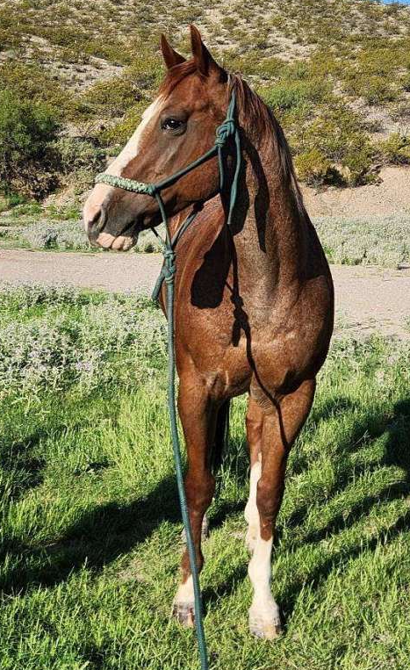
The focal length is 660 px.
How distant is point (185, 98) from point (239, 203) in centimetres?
42

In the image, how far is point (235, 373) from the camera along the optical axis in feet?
9.15

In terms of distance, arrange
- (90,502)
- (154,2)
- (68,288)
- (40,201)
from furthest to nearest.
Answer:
1. (154,2)
2. (40,201)
3. (68,288)
4. (90,502)

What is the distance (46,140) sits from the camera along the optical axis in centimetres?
2375

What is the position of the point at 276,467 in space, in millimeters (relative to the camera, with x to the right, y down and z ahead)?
(318, 591, 2984)

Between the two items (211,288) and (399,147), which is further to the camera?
(399,147)

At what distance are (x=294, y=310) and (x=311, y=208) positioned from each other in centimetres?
1916

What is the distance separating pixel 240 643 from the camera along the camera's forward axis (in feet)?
9.03

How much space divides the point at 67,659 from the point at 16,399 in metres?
3.18

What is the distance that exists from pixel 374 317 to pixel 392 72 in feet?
84.3

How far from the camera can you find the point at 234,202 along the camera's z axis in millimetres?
2404

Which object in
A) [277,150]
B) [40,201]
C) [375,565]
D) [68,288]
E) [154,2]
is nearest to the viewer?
[277,150]

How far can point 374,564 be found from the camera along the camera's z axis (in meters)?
3.19

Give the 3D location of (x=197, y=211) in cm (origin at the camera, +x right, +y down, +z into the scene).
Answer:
(-3, -48, 258)

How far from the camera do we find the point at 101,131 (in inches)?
1048

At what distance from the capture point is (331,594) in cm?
299

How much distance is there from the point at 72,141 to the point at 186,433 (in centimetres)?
2286

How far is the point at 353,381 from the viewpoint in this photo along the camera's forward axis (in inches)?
227

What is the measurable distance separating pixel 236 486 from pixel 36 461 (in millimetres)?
1289

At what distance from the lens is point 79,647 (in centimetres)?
243

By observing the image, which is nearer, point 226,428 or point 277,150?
point 277,150

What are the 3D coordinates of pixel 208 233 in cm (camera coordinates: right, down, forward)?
(2, -48, 309)

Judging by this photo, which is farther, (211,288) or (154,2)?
(154,2)
